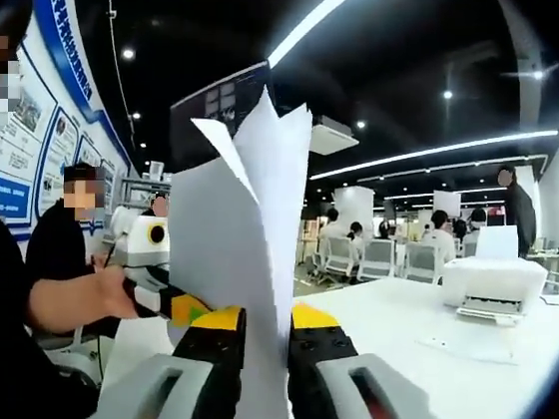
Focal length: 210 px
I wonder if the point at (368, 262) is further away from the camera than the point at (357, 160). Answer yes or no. No.
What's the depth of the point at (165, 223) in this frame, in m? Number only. 0.24
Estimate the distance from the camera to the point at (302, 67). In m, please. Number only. 2.12
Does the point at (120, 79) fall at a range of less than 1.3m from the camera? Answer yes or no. No.
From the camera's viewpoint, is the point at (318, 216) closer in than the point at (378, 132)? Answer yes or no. No.
